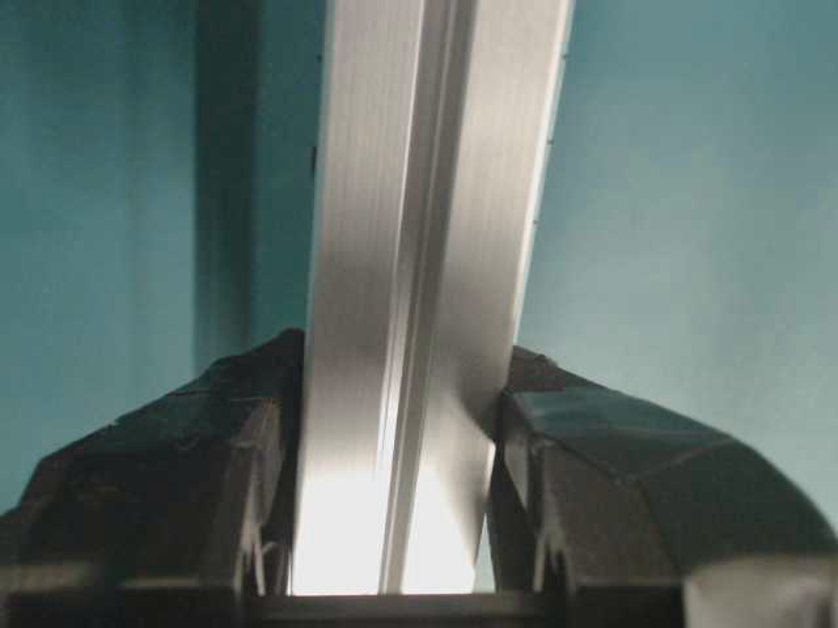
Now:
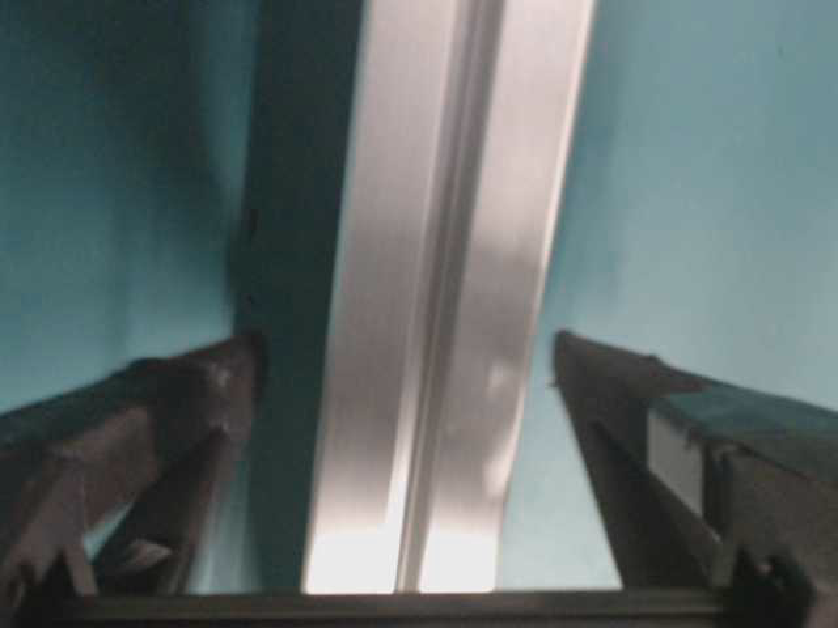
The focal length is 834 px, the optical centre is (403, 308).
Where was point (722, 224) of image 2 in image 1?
[731, 185]
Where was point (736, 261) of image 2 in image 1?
[743, 217]
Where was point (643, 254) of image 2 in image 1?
[661, 211]
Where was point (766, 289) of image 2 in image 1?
[768, 242]
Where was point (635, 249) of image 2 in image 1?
[654, 206]
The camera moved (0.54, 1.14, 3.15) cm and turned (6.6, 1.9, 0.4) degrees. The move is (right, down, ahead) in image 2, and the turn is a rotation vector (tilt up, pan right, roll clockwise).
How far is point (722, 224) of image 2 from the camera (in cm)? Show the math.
In image 1: (731, 185)
Lens distortion: small
With the camera's turn undone = (731, 185) rotated by (-6.6, -1.9, -0.4) degrees = (696, 281)
Shift in y = 281 − 224 = 57 px
Pixels from centre = 281 − 308 = -27 px
Depth = (focal length × move down − pixels from centre × move ahead) / shift = (834 × 1.14 − (-27) × 3.15) / 57 = (950.76 − (-85.05)) / 57 = 1035.81 / 57 = 18.2 cm
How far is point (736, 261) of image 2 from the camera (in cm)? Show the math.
In image 1: (743, 217)
Lens distortion: small
With the camera's turn undone = (743, 217) rotated by (-6.6, -1.9, -0.4) degrees = (709, 312)
Shift in y = 312 − 261 = 51 px
Pixels from centre = 312 − 308 = 4 px
Depth = (focal length × move down − pixels from centre × move ahead) / shift = (834 × 1.14 − 4 × 3.15) / 51 = (950.76 − 12.6) / 51 = 938.16 / 51 = 18.4 cm
